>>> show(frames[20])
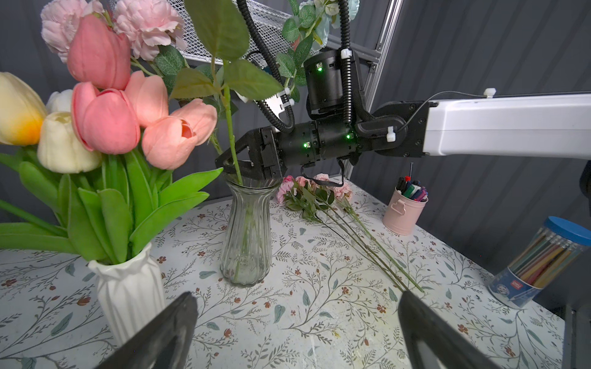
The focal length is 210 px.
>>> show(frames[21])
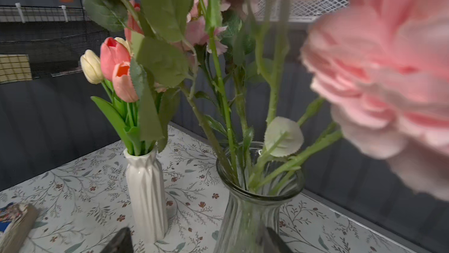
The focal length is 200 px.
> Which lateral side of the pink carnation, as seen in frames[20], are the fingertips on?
right
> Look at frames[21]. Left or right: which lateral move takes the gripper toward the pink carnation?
right
